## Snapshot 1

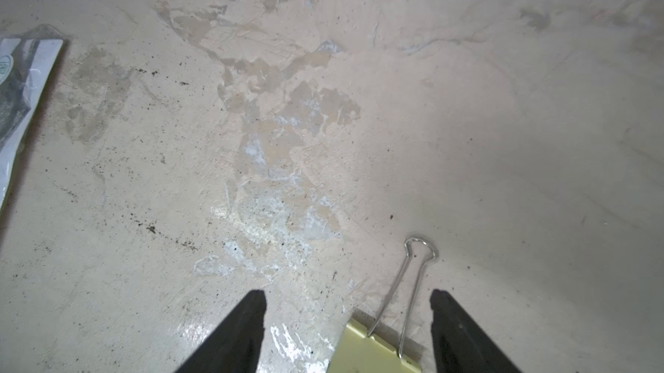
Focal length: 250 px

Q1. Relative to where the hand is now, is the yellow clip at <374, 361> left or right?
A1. Right.

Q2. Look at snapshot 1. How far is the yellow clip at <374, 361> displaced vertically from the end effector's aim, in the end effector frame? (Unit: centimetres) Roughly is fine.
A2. Down by 9cm.

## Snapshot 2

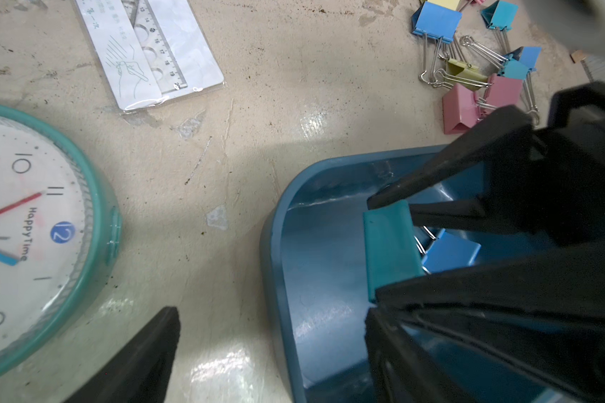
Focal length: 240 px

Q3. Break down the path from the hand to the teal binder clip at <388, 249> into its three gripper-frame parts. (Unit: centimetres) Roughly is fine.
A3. Right by 6cm, then up by 0cm, then forward by 4cm.

